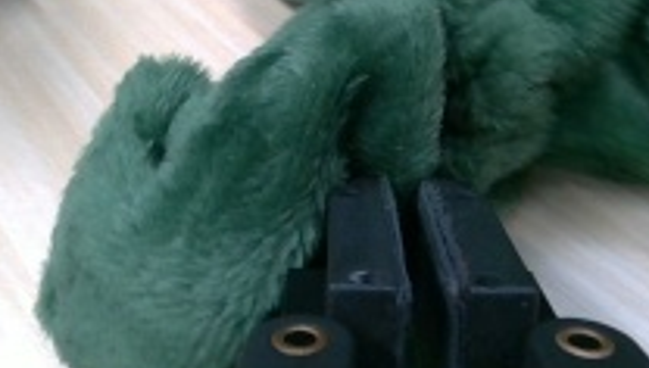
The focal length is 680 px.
Point 26,297 sits 0.17m from the camera.
Looking through the camera, point 141,7 is about 0.21m away.
Of point 304,101 and point 176,70, the more distant from the viewpoint is point 176,70.
Point 619,32 appears at a camera distance of 0.12m.
Relative to point 450,135, point 60,7 is further back by 0.09m.
In the real scene, point 60,7 and point 304,101 are separated by 0.16m, point to point.
Taking depth into account, point 619,32 and point 26,297 are 0.14m apart.
